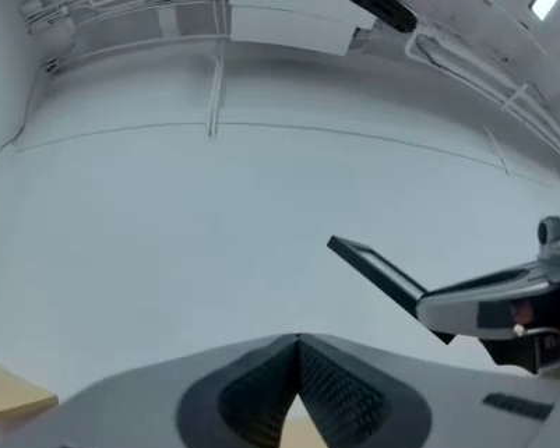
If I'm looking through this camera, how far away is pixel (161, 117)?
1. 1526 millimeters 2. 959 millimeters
2. 959 millimeters
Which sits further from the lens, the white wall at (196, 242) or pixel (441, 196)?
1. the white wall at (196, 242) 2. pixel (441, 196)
2. pixel (441, 196)
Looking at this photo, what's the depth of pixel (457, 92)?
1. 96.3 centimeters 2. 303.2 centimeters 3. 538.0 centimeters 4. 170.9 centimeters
4. 170.9 centimeters
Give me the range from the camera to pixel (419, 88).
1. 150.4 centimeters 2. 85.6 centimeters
1. 150.4 centimeters
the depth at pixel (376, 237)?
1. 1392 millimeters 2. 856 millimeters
2. 856 millimeters
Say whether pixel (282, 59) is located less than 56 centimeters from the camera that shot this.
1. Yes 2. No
2. No
